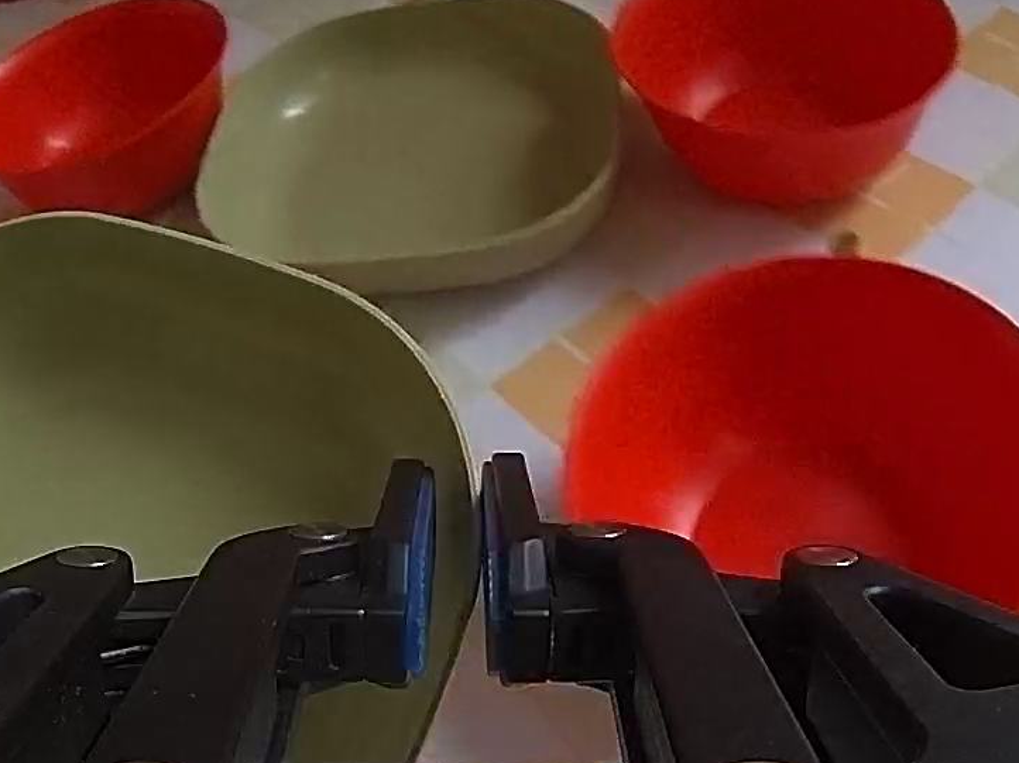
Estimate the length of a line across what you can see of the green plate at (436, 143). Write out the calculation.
Actual span ~ 15.1 cm
Edge pixels: (205, 160), (616, 133)
Span in the image = sqrt((616 - 205)**2 + (160 - 133)**2) = 412 px
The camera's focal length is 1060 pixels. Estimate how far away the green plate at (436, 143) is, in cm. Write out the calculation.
Distance from the camera = focal length * actual span / span in the image = 1060 * 15.1 / 412 = 38.8 cm
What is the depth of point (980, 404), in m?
0.245
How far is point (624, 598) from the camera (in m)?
0.091
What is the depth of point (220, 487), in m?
0.171
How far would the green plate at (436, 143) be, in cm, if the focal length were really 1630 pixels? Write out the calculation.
Distance from the camera = focal length * actual span / span in the image = 1630 * 15.1 / 412 = 59.7 cm
